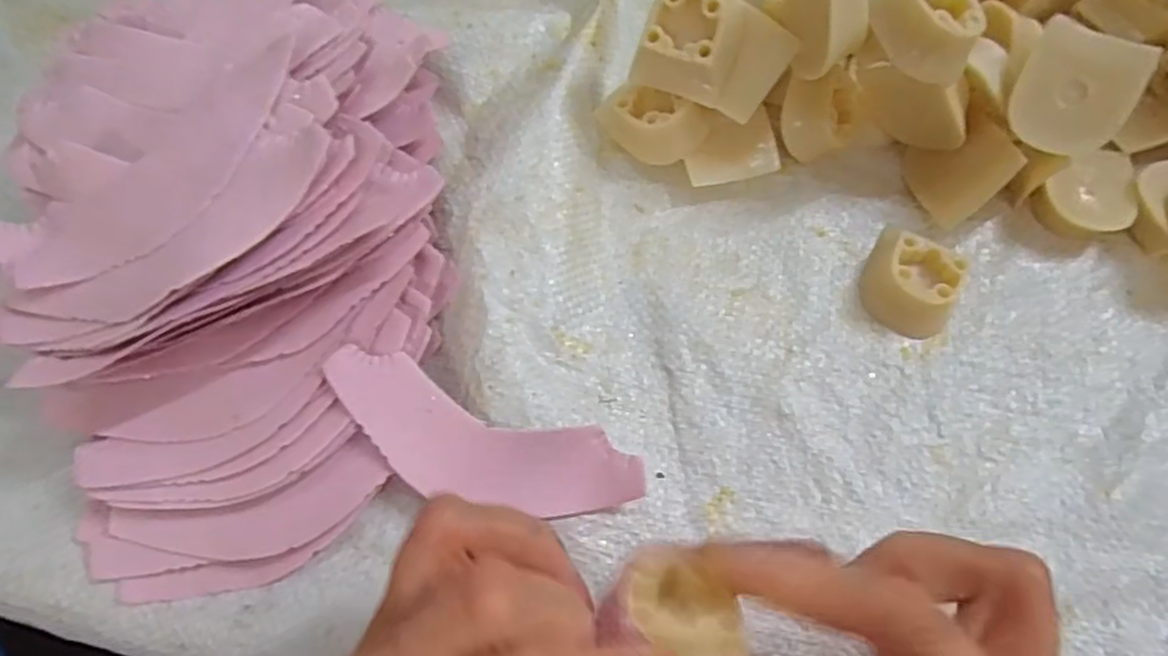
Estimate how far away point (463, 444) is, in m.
0.238
